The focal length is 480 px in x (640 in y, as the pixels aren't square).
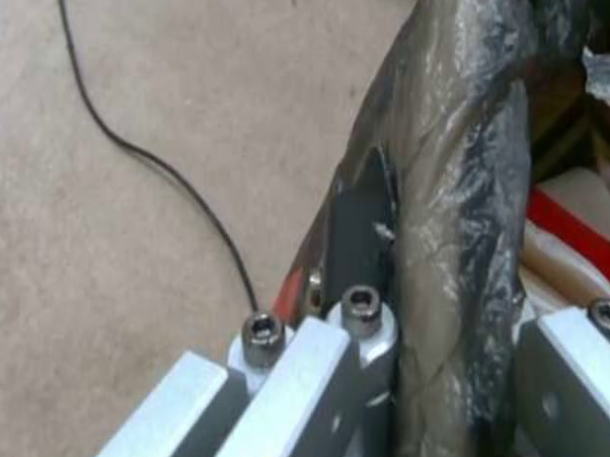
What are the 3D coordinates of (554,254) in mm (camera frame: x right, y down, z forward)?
(120, 9, 225)

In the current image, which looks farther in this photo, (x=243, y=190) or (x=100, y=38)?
(x=100, y=38)

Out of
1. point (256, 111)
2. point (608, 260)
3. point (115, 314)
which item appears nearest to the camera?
point (608, 260)

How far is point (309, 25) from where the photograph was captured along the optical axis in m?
0.691

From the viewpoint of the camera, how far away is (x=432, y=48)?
4.90 inches

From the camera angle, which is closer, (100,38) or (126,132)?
(126,132)

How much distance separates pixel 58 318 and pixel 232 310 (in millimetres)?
193

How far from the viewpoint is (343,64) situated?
657 millimetres

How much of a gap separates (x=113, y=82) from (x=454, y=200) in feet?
2.170

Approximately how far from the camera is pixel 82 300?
55.7 centimetres

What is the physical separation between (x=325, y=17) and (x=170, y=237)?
12.83 inches

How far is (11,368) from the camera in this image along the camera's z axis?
53.5 cm

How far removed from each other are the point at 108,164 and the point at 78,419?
23.7cm

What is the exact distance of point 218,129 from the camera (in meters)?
0.630

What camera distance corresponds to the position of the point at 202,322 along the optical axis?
533mm

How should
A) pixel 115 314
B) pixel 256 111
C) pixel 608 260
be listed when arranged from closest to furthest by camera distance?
pixel 608 260 < pixel 115 314 < pixel 256 111

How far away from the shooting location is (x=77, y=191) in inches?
24.08

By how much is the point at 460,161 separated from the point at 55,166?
63.0cm

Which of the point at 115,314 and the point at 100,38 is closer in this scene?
the point at 115,314

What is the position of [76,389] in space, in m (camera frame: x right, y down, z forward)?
(-0.235, 0.124, 0.520)

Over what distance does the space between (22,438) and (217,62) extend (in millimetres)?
405

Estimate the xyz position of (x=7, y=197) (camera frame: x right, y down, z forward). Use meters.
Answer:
(-0.370, -0.030, 0.619)

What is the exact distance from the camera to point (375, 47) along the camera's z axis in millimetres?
662
